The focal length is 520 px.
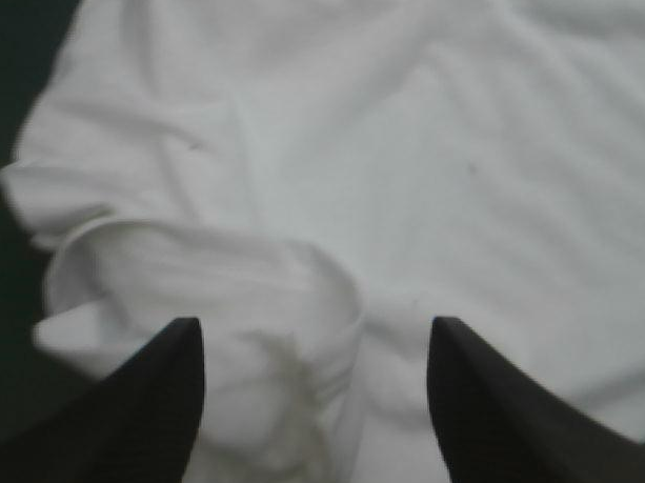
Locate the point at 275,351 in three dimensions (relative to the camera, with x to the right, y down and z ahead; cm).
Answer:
(-2.1, 4.8, 23.0)

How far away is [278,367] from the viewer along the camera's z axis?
229 millimetres

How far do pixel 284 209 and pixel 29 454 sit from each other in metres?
0.172

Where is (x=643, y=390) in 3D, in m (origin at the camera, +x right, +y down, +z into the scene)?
(0.139, 0.064, 0.233)

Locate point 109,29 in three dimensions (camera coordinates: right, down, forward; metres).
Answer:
(-0.097, -0.096, 0.233)

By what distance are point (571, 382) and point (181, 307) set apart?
172mm

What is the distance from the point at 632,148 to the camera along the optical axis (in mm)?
231

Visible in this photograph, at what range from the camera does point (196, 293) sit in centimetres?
22.8

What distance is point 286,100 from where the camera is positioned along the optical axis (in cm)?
23.3

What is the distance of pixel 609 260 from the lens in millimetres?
232

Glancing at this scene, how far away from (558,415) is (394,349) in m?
0.156

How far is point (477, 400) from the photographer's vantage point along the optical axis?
9.1 cm

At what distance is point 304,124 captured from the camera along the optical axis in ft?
0.763

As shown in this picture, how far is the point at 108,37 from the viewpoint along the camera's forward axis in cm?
23.3

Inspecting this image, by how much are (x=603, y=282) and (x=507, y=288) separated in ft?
0.135

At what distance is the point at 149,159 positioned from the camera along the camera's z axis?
23.3cm

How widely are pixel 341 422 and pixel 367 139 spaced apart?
0.126 meters

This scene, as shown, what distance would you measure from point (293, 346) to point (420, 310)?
0.192 ft
